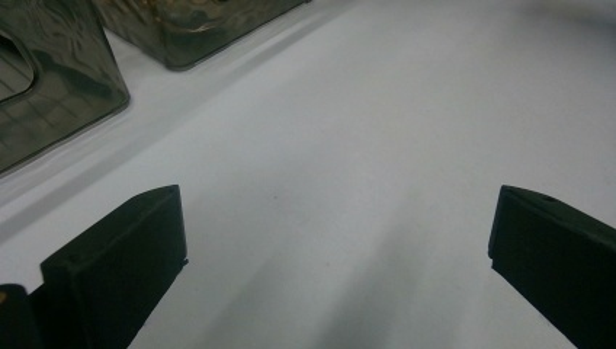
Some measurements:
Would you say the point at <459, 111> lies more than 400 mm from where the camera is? nope
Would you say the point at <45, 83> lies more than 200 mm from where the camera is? nope
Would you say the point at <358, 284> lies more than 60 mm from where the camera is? yep
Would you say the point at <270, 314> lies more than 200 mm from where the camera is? nope
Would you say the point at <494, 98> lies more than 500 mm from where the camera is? nope
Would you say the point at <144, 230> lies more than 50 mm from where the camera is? yep
